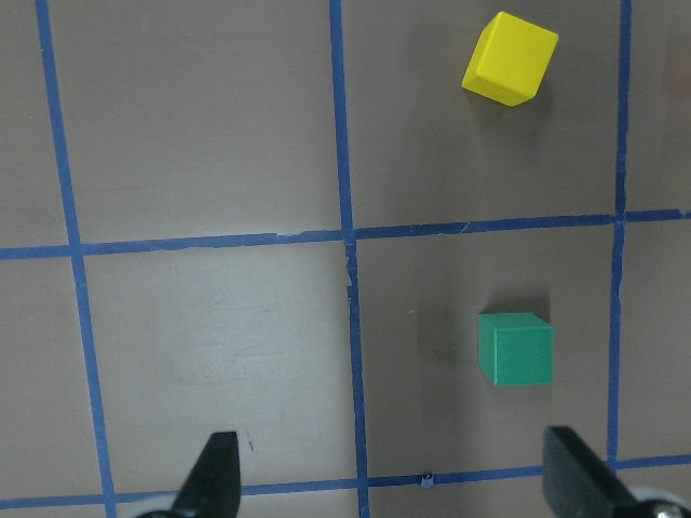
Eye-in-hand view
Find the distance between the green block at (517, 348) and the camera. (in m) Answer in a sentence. The green block at (517, 348) appears at a camera distance of 0.410 m.
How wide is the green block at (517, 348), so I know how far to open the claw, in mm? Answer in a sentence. The true width of the green block at (517, 348) is 62 mm.
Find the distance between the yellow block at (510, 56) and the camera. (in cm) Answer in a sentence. Looking through the camera, the yellow block at (510, 56) is about 37.7 cm away.
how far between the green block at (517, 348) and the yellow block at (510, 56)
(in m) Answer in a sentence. Going straight from the green block at (517, 348) to the yellow block at (510, 56) covers 0.228 m.
